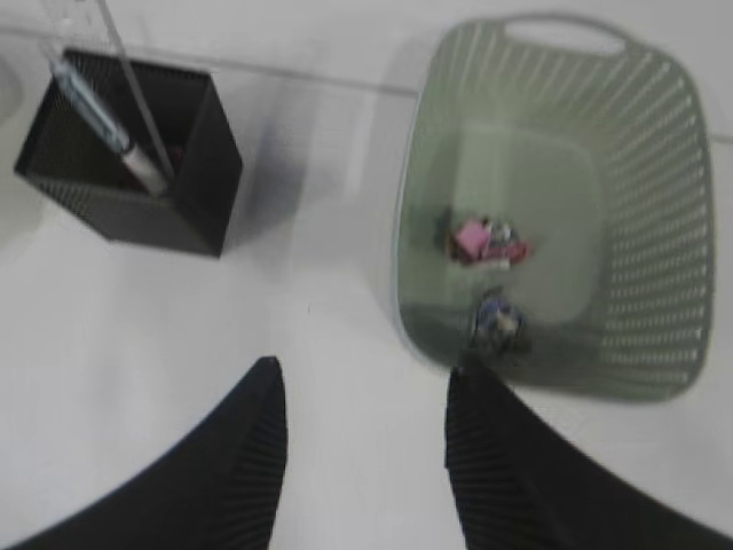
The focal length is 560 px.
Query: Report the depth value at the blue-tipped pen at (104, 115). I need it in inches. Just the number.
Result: 11.0
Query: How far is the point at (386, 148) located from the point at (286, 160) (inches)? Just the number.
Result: 2.7
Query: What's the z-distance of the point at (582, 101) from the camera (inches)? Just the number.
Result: 14.1
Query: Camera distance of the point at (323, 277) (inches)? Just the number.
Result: 14.0
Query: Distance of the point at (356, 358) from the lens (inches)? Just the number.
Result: 13.4
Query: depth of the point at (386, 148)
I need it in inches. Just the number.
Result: 15.2
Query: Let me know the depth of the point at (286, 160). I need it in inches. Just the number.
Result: 15.0
